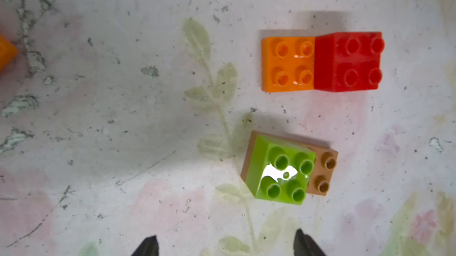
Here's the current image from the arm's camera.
In normalised coordinates running from -1 at the right edge to +1 at the left edge, is the red square lego at (347, 60)'s horizontal coordinate positive or negative?
negative
Which of the red square lego at (347, 60) or the green square lego at (283, 173) leaves more empty space between itself and the bottom of the image?
the red square lego
Taking min over x of the image's centre point and the brown lego at (325, 171), which would be picked, the object or the centre?
the centre
Going from the top of the image toward the bottom, which do you get to later: the orange lego at (288, 63) or the brown lego at (325, 171)?
the brown lego
